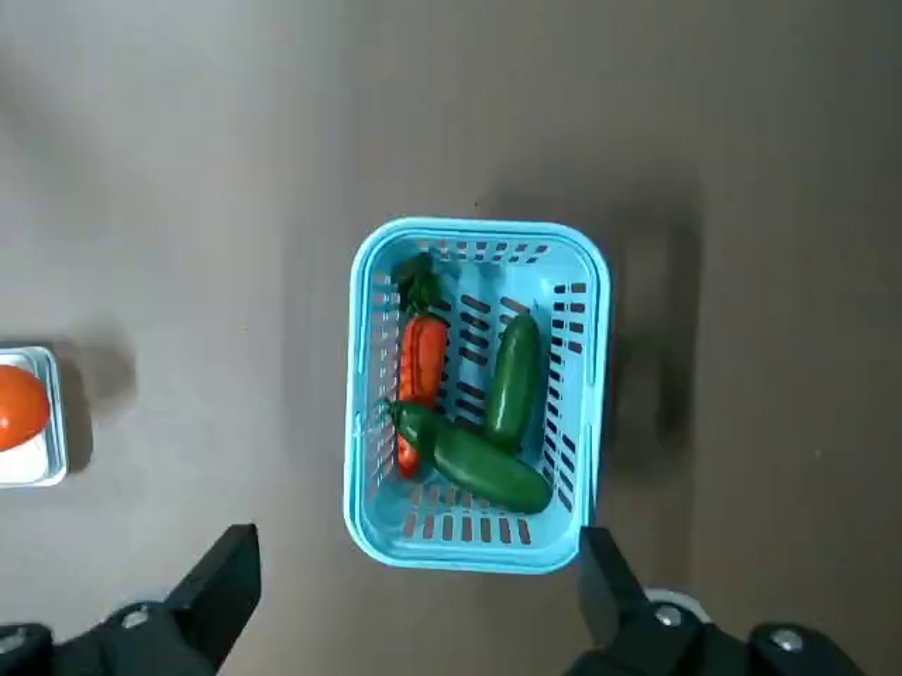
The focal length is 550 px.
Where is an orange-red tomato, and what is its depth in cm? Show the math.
Location: (23, 397)
Edges: (24, 371), (24, 441)
Apparent size = 441 - 371 = 70 px
Physical size ≈ 6.7 cm
Depth = focal length × physical size / apparent size = 550 × 6.7 / 70 = 52.6 cm
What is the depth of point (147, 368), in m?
0.58
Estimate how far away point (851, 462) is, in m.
0.58
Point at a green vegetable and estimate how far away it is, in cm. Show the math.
Location: (461, 454)
Edges: (389, 407), (543, 509)
Apparent size = √((543 - 389)² + (509 - 407)²) = 185 px
Physical size ≈ 17.3 cm
Depth = focal length × physical size / apparent size = 550 × 17.3 / 185 = 51.4 cm
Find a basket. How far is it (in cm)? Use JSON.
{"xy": [502, 268], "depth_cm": 56.6}
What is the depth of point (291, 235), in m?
0.57
